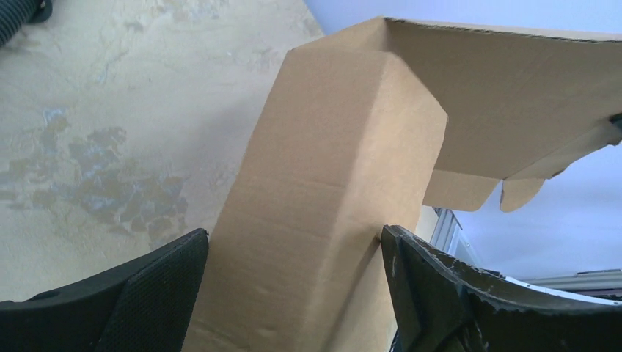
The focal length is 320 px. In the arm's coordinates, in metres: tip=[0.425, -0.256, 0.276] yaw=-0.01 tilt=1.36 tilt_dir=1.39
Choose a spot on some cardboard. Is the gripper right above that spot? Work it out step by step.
Cardboard: pixel (355, 157)
Where the gripper would land: (298, 230)
Gap right in the picture ~ 0.005 m
Gap up in the picture ~ 0.025 m
Picture right, in the arm's axes = (cos(yaw), sin(yaw)) = (cos(-0.01), sin(-0.01)) = (1.000, -0.010)
Picture up, in the arm's axes = (-sin(yaw), cos(yaw)) = (0.010, 1.000)
Move = gap right * picture right + gap up * picture up = 0.005 * (1.000, -0.010) + 0.025 * (0.010, 1.000) = (0.005, 0.025) m
Target = tip + move = (0.425, -0.256) + (0.005, 0.025) = (0.430, -0.231) m
Length of the move = sqrt(0.005**2 + 0.025**2) = 0.025 m
Lined up (within 0.02 m)? 0.025 >= 0.02, so no
